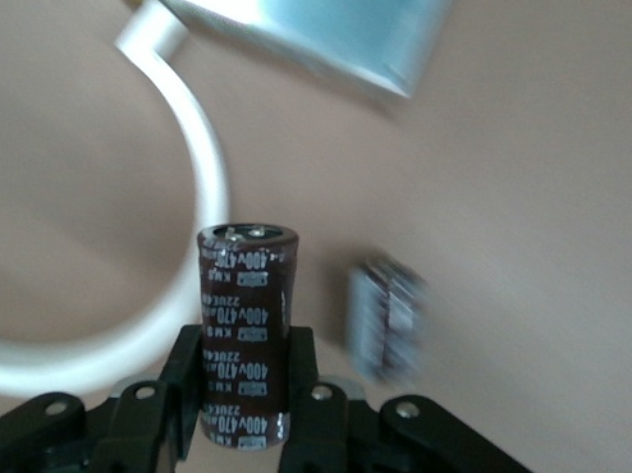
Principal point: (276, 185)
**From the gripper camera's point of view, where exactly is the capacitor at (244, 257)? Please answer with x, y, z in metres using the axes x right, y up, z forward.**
(-0.009, -0.020, 0.137)

